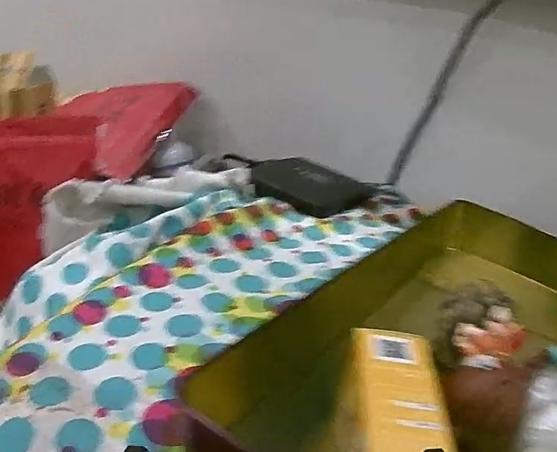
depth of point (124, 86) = 63 cm
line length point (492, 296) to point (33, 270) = 35 cm
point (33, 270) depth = 35 cm
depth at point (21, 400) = 20 cm
